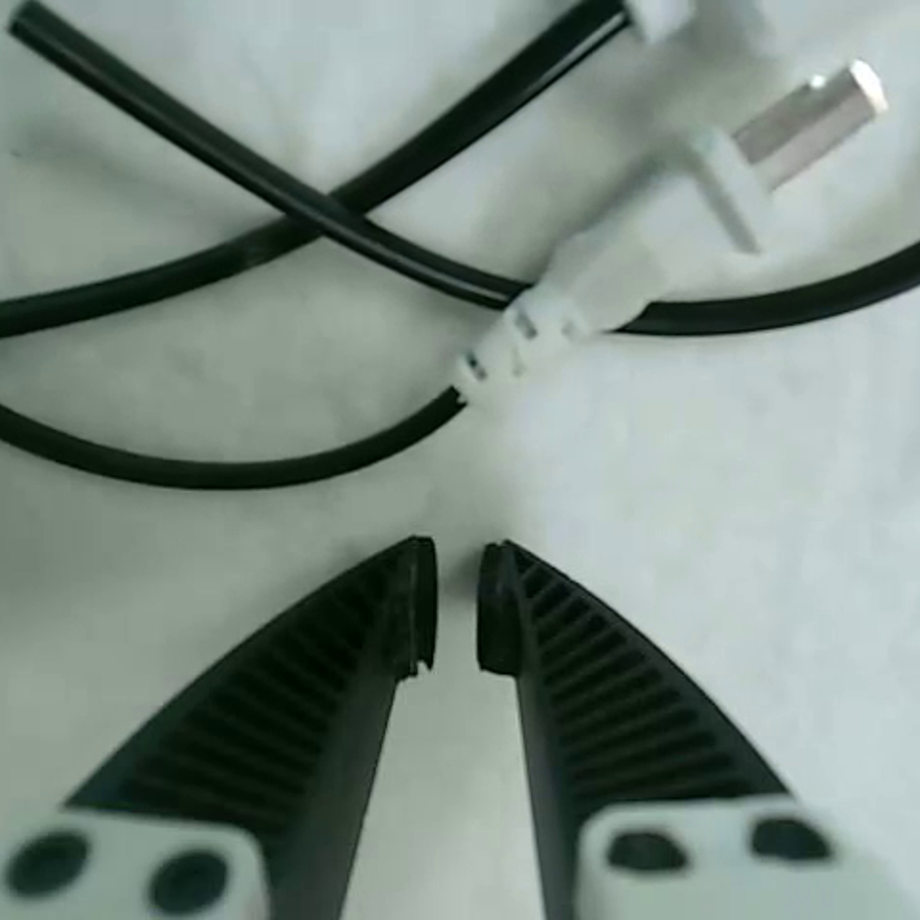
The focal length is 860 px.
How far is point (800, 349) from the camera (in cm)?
11.3
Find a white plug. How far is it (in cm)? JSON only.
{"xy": [702, 206], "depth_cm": 8.6}
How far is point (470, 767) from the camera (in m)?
0.13
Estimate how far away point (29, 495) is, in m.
0.12
